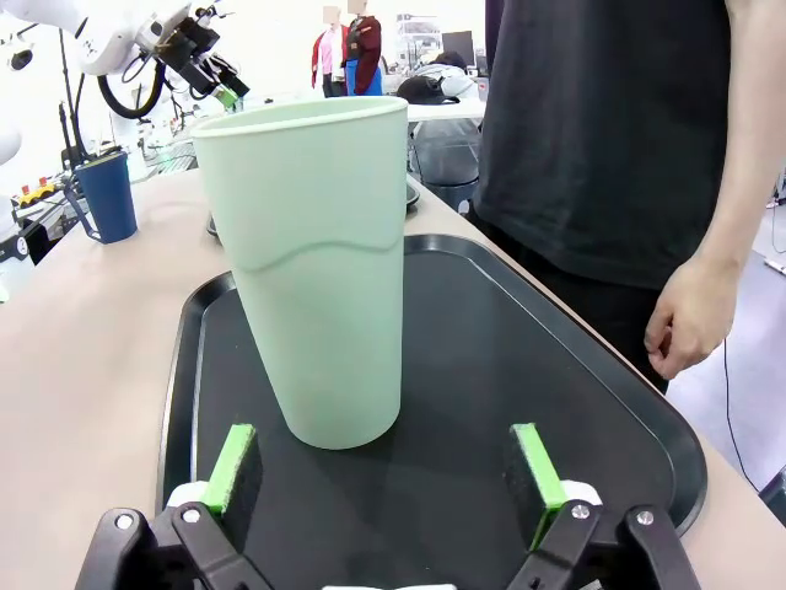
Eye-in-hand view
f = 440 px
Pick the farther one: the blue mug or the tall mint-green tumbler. blue mug
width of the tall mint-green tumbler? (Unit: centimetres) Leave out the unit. 7.1
